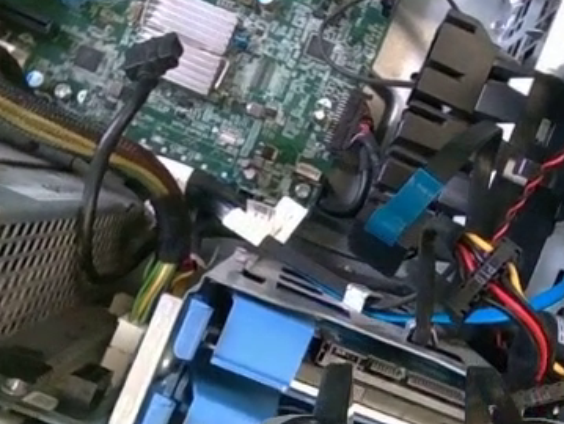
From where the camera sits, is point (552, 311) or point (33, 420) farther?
point (552, 311)

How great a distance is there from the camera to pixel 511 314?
156 mm

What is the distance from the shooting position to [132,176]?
0.260 metres

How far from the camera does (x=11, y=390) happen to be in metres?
0.214

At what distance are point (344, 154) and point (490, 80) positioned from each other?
0.323ft

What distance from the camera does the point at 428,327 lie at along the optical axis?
209 millimetres

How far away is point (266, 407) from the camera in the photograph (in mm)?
204

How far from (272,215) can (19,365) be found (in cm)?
11.0

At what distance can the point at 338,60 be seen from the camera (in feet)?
1.083

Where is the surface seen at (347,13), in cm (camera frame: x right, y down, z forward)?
(3.6, -10.7, 33.0)

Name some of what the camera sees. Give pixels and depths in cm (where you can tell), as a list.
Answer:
- disk [274,347]: 19.5 cm
- drive cage [253,274]

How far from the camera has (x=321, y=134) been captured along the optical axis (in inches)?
13.05

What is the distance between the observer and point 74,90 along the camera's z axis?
335 mm

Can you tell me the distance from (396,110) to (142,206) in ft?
0.479

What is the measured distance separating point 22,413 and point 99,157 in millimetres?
94

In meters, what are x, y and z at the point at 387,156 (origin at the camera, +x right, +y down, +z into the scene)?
(0.046, -0.024, 0.264)

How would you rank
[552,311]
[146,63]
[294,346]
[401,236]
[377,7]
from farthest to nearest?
[377,7]
[146,63]
[552,311]
[294,346]
[401,236]

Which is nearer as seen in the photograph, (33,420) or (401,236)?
(401,236)
